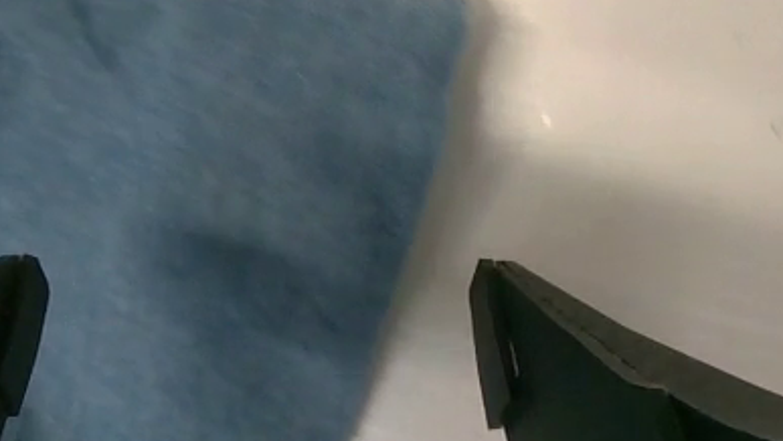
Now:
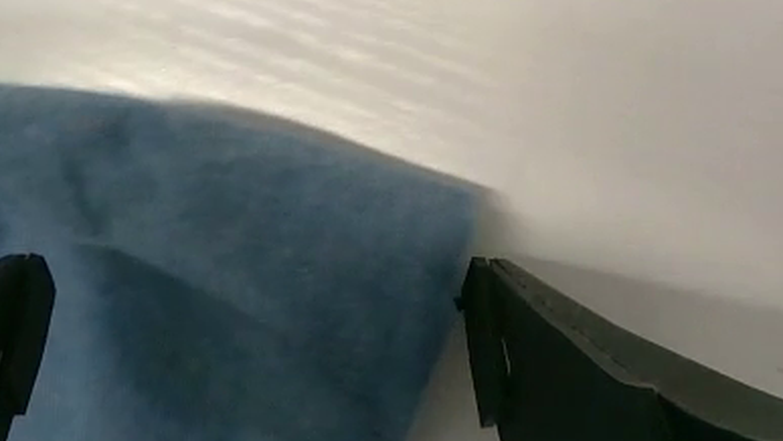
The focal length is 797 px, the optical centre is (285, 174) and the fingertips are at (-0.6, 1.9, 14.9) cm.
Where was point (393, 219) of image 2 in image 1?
[387, 23]
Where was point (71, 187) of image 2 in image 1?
[78, 19]
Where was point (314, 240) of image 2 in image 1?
[312, 48]
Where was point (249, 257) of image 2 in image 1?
[252, 69]
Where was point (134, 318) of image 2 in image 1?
[150, 141]
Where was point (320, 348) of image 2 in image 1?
[324, 150]
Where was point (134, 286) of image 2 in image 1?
[147, 110]
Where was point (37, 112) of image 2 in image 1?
out of view
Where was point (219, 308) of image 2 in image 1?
[226, 122]
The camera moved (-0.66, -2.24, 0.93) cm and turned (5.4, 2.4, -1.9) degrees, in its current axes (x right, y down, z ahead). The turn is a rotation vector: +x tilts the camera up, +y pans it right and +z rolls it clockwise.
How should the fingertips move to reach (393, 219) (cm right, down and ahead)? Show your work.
In image 1: (387, 23)
Lens distortion: small
With the camera's turn undone = (387, 23) rotated by (-5.4, -2.4, 1.9) degrees = (356, 103)
Parallax in y = 103 − 219 = -116 px
Pixels from centre = 103 − 174 = -71 px
Depth = (focal length × move down − pixels from centre × move ahead) ÷ parallax = (797 × (-2.24) − (-71) × 0.93) ÷ (-116) = (-1785.28 − (-66.03)) ÷ (-116) = -1719.25 ÷ (-116) = 14.8 cm
Right of the camera = (x − centre x) × depth ÷ focal length = (393 − 285) × 14.8 ÷ 797 = 2.0 cm
Down from the camera = (y − centre y) × depth ÷ focal length = (219 − 174) × 14.8 ÷ 797 = 0.8 cm
Offset = (right, down, depth) − fingertips = (2.0, 0.8, 14.8) − (-0.6, 1.9, 14.9) = (2.6, -1.1, -0.1) cm
Would the fingertips close on that exact spot? maybe
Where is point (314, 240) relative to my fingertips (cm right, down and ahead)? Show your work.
In image 1: (312, 48)
Lens distortion: small
With the camera's turn undone = (312, 48) rotated by (-5.4, -2.4, 1.9) degrees = (281, 125)
Parallax in y = 125 − 240 = -115 px
Pixels from centre = 125 − 174 = -49 px
Depth = (focal length × move down − pixels from centre × move ahead) ÷ parallax = (797 × (-2.24) − (-49) × 0.93) ÷ (-115) = (-1785.28 − (-45.57)) ÷ (-115) = -1739.71 ÷ (-115) = 15.1 cm
Right of the camera = (x − centre x) × depth ÷ focal length = (314 − 285) × 15.1 ÷ 797 = 0.5 cm
Down from the camera = (y − centre y) × depth ÷ focal length = (240 − 174) × 15.1 ÷ 797 = 1.3 cm
Offset = (right, down, depth) − fingertips = (0.5, 1.3, 15.1) − (-0.6, 1.9, 14.9) = (1.1, -0.6, 0.2) cm
Would the fingertips close on that exact spot? maybe
